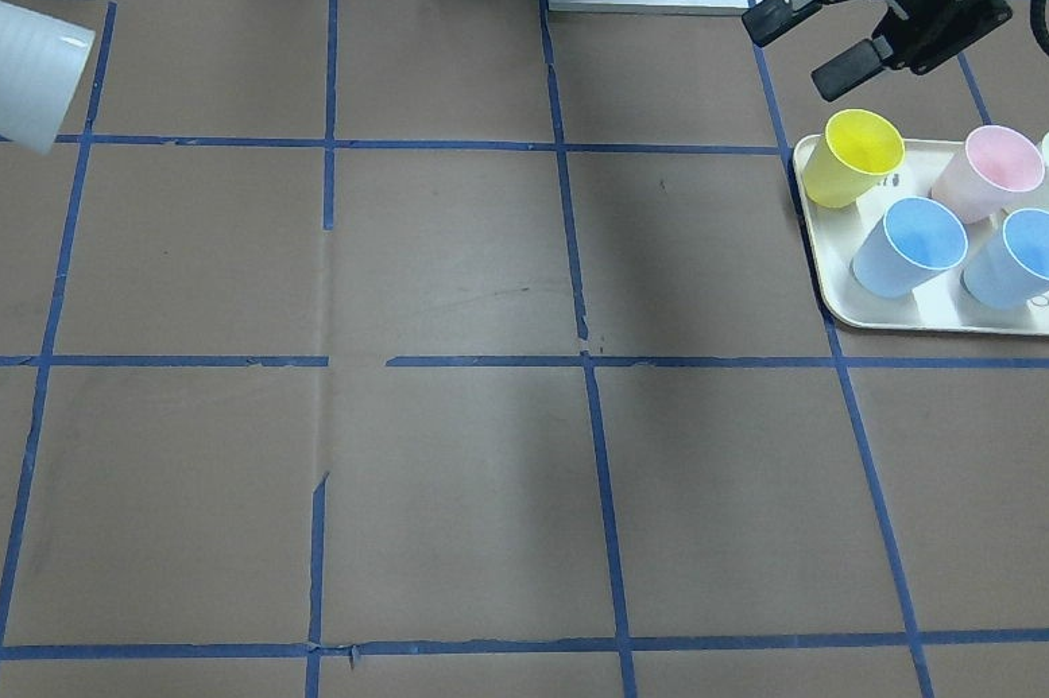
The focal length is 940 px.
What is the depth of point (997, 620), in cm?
77.0
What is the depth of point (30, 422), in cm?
80.8
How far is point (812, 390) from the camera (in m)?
0.86
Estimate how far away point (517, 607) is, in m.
0.76
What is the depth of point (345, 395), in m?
0.83
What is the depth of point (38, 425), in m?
0.81
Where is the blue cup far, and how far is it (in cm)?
(1036, 252), 89.0 cm
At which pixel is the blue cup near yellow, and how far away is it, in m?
(916, 237), 0.898 m
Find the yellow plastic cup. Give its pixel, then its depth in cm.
(855, 151), 94.6 cm
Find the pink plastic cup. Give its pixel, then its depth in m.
(997, 165), 0.937 m
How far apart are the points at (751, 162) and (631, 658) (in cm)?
51.0
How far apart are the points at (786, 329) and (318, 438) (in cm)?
45.2
